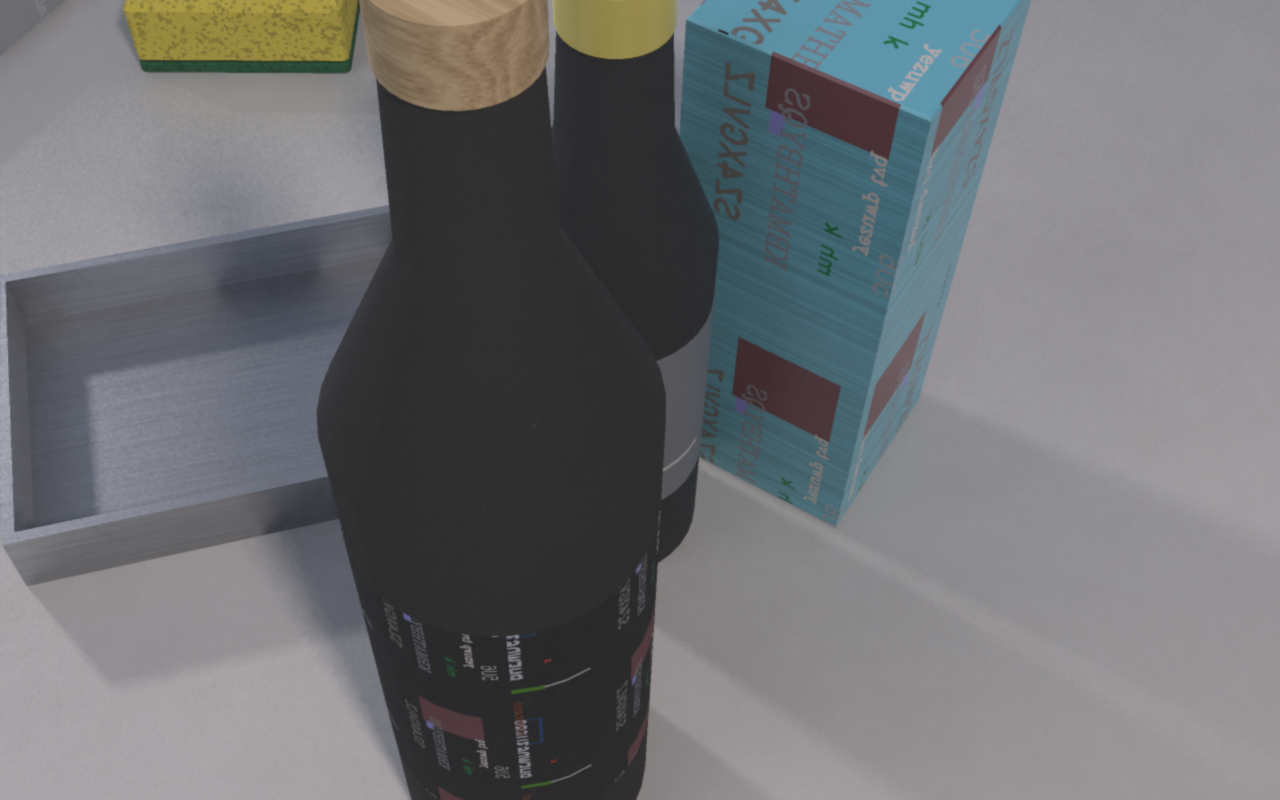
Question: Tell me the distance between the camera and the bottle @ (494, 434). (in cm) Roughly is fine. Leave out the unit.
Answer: 29

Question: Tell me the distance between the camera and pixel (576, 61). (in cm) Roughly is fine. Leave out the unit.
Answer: 36

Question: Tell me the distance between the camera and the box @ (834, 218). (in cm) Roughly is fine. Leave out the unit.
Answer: 42

